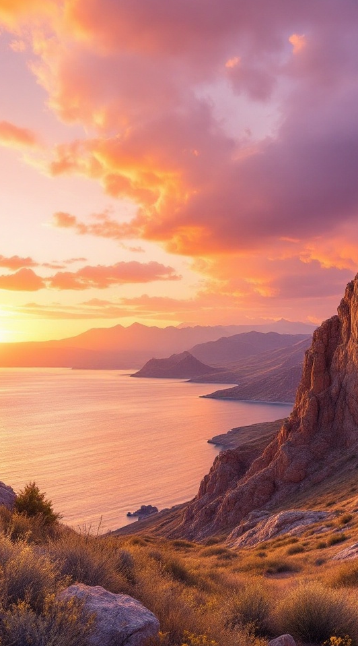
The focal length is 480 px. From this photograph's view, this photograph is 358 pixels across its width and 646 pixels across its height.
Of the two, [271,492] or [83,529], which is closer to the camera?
[83,529]

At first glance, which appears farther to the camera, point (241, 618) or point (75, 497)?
point (75, 497)

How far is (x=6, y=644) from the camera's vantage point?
554 centimetres

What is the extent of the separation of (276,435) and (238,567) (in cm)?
4155

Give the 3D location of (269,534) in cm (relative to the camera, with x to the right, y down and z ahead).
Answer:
(665, 1539, 3483)

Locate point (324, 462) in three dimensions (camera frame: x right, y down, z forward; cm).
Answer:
(1574, 1505, 5101)

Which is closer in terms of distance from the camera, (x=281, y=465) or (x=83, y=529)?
(x=83, y=529)

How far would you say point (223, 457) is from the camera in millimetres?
67494

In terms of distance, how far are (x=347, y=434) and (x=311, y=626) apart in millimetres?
46287

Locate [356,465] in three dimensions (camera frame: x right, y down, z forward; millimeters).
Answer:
(17112, 13660, 45321)

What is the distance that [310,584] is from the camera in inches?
418

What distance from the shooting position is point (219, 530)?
54.0 meters

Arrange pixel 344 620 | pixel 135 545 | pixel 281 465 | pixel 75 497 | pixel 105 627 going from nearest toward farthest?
pixel 105 627, pixel 344 620, pixel 135 545, pixel 281 465, pixel 75 497

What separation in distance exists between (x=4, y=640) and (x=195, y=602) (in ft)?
15.3

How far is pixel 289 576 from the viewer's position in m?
18.6

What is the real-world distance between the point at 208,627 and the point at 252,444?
226ft

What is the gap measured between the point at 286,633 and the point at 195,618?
9.54 feet

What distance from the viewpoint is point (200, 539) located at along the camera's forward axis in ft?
177

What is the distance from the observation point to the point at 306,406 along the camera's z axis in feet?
182

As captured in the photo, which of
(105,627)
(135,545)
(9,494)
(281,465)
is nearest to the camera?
(105,627)

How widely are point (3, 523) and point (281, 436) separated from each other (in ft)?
162

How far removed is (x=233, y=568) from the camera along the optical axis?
21.4m

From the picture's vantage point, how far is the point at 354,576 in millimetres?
14550
